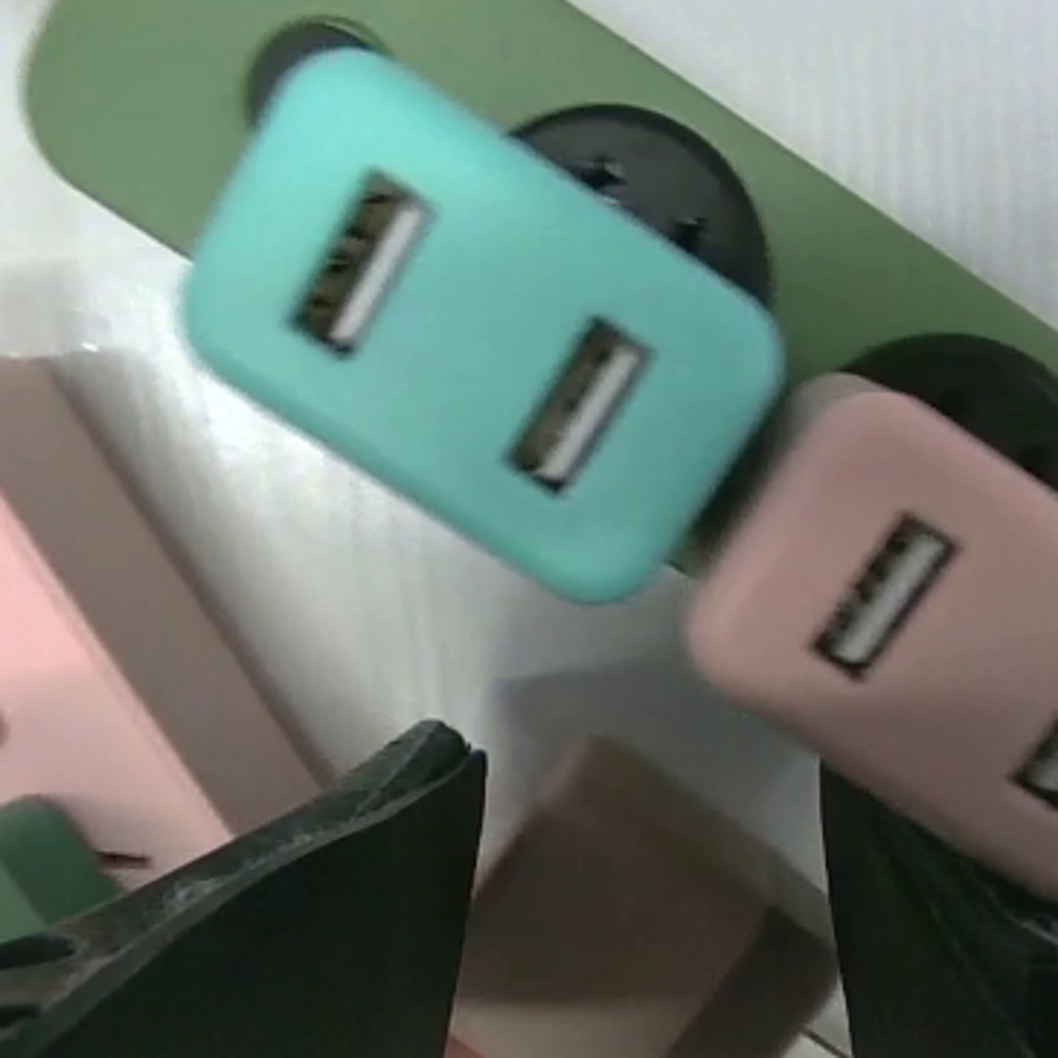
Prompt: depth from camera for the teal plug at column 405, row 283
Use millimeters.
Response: about 78 millimeters

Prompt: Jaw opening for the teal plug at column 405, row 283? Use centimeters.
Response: about 2.4 centimeters

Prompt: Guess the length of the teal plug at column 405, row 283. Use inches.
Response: about 1.5 inches

